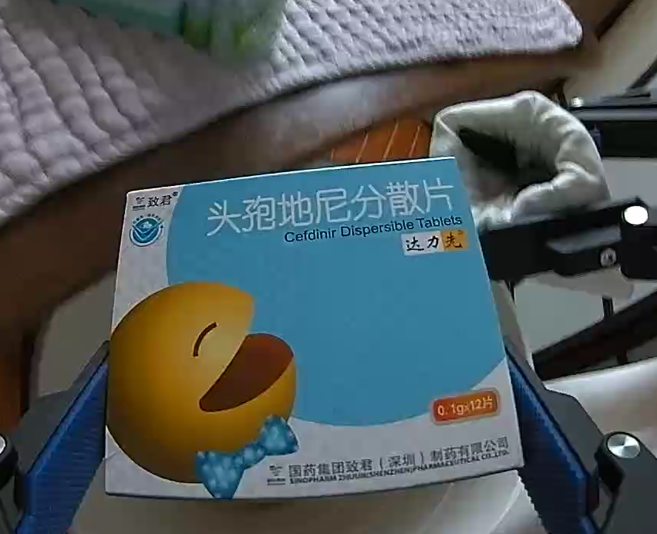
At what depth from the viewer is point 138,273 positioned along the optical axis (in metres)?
0.10

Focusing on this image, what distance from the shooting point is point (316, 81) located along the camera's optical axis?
207 mm

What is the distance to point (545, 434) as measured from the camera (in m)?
0.08

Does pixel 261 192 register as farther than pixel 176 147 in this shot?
No

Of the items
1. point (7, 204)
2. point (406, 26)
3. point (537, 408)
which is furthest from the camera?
point (406, 26)

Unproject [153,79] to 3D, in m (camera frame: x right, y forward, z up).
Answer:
(-0.071, 0.175, 0.076)

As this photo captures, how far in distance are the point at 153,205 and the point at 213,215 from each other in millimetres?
16

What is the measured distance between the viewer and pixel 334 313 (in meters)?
0.09

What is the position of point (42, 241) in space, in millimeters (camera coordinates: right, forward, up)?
(-97, 141, 7)

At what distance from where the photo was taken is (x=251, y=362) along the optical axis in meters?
0.09

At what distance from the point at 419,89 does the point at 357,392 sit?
0.19 metres

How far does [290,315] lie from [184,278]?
2.4cm

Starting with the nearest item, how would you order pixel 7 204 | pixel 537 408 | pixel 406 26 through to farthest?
pixel 537 408
pixel 7 204
pixel 406 26

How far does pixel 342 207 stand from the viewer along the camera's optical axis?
0.334 ft

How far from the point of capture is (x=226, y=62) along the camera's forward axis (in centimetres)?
18.9

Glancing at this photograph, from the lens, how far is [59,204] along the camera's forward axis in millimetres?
148

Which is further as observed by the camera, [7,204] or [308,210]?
[7,204]

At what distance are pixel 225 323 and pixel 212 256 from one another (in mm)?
15

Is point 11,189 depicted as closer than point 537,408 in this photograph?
No

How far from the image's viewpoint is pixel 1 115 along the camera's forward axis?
147mm

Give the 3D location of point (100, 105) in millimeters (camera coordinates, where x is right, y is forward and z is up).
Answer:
(-88, 163, 62)

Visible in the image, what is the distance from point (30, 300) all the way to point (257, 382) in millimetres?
95

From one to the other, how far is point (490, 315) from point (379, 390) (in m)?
0.03
